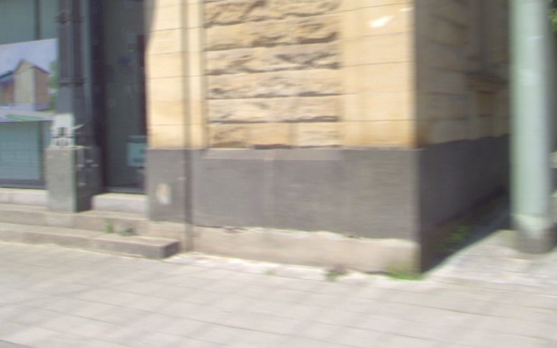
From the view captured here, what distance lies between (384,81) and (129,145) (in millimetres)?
4523

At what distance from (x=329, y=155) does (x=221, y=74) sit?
1.41 m

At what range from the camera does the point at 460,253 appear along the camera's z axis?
643 cm

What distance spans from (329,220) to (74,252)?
111 inches

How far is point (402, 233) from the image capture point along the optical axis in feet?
18.8

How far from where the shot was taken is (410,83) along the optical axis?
18.4 feet

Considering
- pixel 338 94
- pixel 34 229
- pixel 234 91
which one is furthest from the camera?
pixel 34 229

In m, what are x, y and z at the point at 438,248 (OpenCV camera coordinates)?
(1.43, 0.64, 6.14)

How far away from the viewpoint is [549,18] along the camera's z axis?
6118 mm

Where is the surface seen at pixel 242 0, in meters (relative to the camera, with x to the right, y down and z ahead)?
(-0.35, -1.62, 6.48)

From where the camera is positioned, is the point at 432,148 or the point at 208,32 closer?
the point at 432,148

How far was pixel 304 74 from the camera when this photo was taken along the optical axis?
624cm

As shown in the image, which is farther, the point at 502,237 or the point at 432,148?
the point at 502,237

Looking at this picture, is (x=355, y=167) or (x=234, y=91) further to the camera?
(x=234, y=91)

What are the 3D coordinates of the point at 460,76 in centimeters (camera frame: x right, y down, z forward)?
(190, -98, 703)

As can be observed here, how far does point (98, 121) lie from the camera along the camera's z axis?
27.2ft

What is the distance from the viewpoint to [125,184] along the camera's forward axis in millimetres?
8596

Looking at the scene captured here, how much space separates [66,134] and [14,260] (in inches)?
64.5

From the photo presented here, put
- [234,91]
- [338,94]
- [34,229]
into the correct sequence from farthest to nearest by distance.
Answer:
[34,229], [234,91], [338,94]

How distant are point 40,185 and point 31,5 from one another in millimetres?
2329

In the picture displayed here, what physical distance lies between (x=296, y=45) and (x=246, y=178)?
1.31 m

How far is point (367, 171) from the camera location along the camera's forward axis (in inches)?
230

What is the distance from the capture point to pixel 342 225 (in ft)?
19.9
